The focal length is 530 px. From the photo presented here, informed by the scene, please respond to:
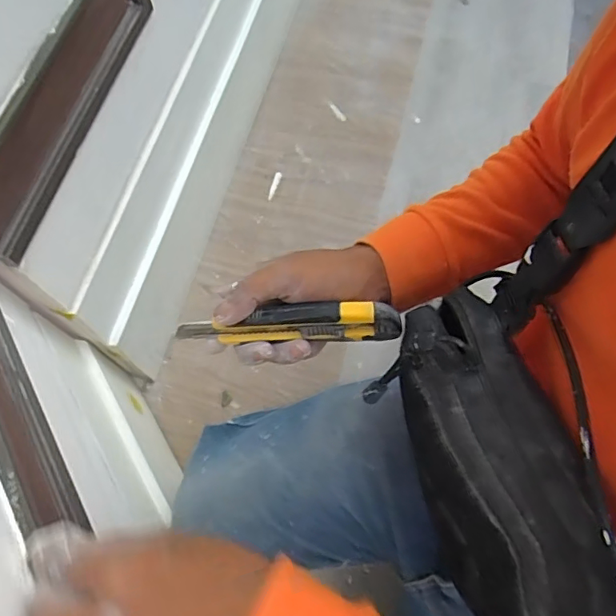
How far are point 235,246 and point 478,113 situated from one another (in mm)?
598

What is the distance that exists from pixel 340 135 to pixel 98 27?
0.60 meters

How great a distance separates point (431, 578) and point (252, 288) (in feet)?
1.09

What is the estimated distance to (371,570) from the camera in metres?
0.55

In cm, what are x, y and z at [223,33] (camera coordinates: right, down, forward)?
(-13.5, -44.0, 84.1)

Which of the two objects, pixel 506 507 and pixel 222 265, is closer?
pixel 506 507

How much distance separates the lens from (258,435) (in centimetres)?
56.7

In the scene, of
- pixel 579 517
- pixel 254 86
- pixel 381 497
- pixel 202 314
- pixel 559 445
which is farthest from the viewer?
pixel 254 86

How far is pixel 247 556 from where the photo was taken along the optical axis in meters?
0.28

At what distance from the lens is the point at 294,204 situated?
3.289 ft

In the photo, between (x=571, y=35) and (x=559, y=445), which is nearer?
(x=559, y=445)

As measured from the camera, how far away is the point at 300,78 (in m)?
1.13

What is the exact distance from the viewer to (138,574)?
254 millimetres

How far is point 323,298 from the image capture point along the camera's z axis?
1.253 ft

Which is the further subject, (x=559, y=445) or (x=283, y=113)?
(x=283, y=113)

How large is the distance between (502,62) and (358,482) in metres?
1.04

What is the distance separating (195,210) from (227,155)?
158 millimetres

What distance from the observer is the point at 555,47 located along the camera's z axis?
119.0cm

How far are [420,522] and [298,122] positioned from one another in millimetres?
841

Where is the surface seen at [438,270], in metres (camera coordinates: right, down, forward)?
(0.105, -0.030, 0.421)

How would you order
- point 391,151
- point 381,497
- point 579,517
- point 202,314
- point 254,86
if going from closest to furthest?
1. point 579,517
2. point 381,497
3. point 202,314
4. point 391,151
5. point 254,86

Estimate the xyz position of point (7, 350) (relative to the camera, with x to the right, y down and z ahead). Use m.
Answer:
(-0.258, 0.037, 0.451)

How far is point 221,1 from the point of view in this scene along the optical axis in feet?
2.64
